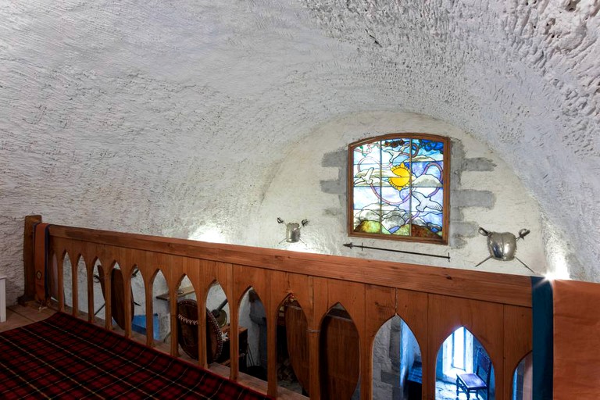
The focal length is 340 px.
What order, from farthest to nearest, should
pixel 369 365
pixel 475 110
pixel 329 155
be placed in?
pixel 329 155
pixel 475 110
pixel 369 365

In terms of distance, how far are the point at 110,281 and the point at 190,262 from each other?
553mm

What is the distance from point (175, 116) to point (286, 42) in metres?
1.00

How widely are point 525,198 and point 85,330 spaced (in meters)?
3.29

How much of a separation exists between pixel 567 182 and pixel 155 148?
8.16 feet

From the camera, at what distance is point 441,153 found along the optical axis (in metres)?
3.29

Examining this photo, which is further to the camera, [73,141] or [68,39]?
[73,141]

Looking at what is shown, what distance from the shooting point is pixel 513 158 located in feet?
7.20

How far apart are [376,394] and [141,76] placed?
3922 millimetres

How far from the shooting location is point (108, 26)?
151 cm

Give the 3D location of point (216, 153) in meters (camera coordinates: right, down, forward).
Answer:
(-0.76, -0.42, 3.08)

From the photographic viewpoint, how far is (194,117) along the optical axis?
8.18ft

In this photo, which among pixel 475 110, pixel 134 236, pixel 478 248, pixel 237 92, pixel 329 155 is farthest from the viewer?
pixel 329 155

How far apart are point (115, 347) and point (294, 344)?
808mm

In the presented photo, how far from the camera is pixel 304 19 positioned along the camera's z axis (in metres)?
1.51

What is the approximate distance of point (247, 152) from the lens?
3.40 m

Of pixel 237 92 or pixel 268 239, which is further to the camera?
pixel 268 239

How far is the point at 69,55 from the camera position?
5.30 ft

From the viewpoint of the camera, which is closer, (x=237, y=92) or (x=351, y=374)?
(x=351, y=374)

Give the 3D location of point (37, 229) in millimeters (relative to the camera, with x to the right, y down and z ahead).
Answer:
(-1468, 164, 1916)

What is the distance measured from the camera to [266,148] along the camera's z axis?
360 cm

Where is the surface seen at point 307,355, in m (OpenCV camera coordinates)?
(0.03, 0.52, 1.15)

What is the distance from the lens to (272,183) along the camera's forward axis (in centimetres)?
427
